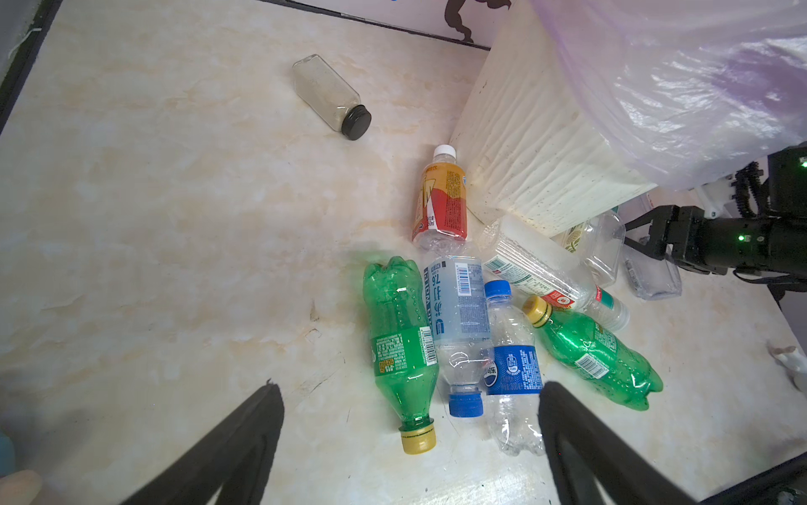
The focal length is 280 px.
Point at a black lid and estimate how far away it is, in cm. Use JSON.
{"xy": [357, 123], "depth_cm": 35.7}
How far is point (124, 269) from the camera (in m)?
0.259
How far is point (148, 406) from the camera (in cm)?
23.0
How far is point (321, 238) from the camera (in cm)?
31.9
